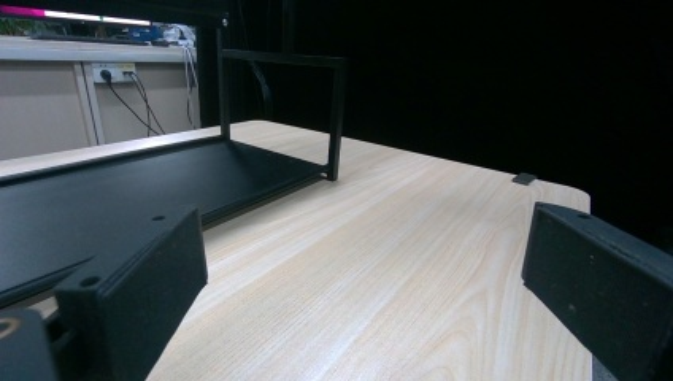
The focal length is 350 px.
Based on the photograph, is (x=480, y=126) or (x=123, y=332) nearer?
(x=123, y=332)

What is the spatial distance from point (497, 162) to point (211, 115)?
3.583 ft

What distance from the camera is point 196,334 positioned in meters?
0.187

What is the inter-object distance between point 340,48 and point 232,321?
46.36 inches

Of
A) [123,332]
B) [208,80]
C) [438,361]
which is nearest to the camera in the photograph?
[123,332]

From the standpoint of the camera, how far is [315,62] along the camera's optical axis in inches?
13.81

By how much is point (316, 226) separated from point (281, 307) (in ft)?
0.336

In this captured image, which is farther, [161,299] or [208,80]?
[208,80]

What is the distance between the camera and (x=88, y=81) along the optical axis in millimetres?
1392

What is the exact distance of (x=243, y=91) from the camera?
142.0cm

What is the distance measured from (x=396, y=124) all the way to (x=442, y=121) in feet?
0.519

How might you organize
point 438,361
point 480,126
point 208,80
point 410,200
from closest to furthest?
point 438,361, point 410,200, point 480,126, point 208,80

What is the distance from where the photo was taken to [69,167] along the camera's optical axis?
35.1 centimetres

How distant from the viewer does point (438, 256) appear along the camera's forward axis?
0.270m

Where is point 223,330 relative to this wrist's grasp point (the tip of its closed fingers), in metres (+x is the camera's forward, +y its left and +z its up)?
(0.078, 0.072, -0.070)

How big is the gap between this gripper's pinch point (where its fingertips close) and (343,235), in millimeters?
183

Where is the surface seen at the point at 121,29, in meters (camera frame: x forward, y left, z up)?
(1.759, 1.105, 0.832)

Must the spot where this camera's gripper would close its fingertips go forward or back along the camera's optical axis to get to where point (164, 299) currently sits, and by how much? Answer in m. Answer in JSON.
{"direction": "back", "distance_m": 0.039}

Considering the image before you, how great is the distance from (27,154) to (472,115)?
1597 mm

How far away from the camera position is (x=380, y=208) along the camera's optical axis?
34.7 cm

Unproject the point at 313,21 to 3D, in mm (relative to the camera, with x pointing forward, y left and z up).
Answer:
(1248, 83, 616)

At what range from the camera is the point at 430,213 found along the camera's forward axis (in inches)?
13.57

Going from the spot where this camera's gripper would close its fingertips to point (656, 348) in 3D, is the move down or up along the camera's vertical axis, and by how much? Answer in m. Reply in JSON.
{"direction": "down", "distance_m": 0.021}

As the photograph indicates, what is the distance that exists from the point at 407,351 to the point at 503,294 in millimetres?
88

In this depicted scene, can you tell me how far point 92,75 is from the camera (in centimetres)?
140.2

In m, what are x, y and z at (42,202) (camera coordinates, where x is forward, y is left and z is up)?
(0.289, 0.248, -0.010)

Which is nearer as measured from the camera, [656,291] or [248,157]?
[656,291]
